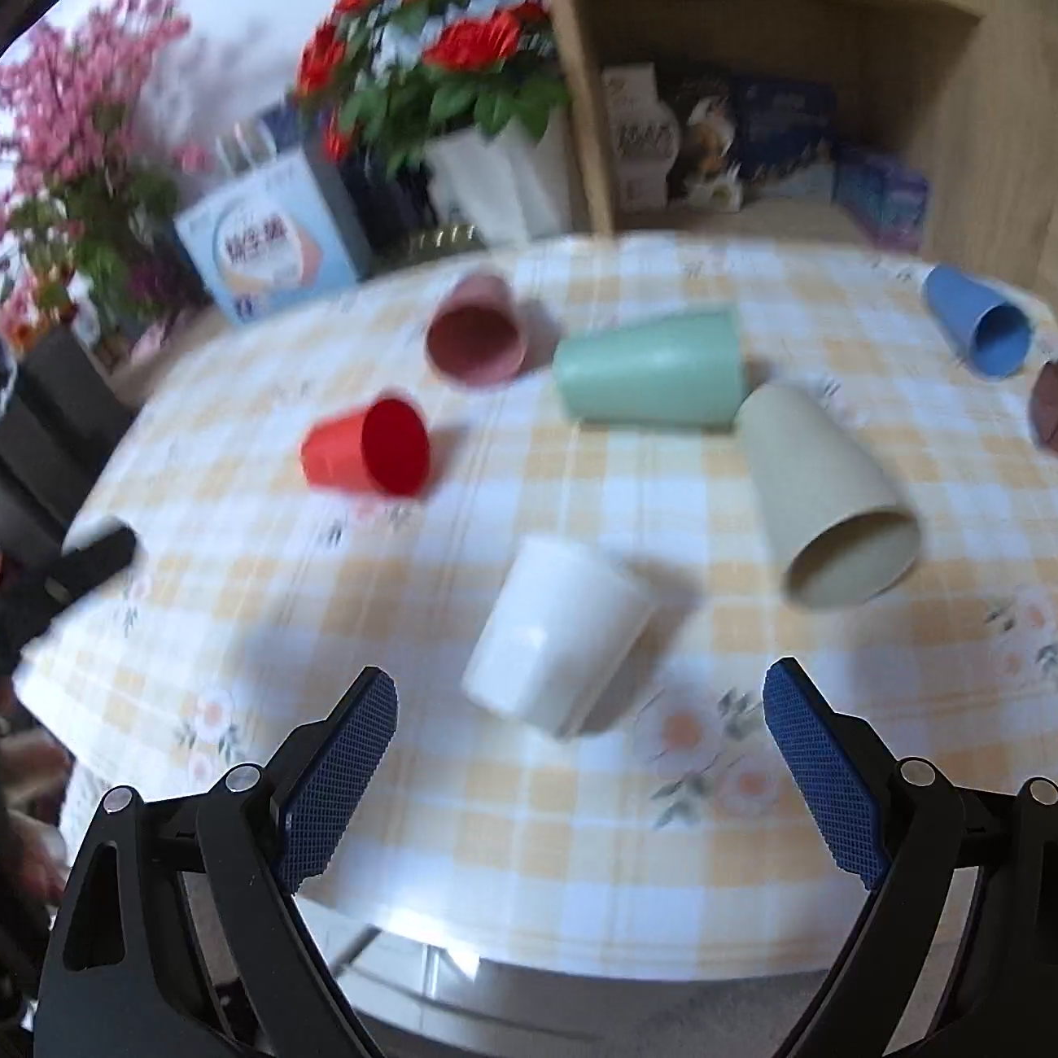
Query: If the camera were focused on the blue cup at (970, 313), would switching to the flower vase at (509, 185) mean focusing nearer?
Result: no
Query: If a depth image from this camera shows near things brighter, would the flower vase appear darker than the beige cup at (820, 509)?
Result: yes
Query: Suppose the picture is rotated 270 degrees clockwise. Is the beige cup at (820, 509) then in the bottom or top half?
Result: top
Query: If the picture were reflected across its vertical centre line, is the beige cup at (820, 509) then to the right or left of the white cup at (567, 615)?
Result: left
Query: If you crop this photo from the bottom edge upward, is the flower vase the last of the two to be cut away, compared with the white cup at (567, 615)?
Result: yes
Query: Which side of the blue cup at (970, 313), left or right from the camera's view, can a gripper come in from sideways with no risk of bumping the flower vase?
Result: right
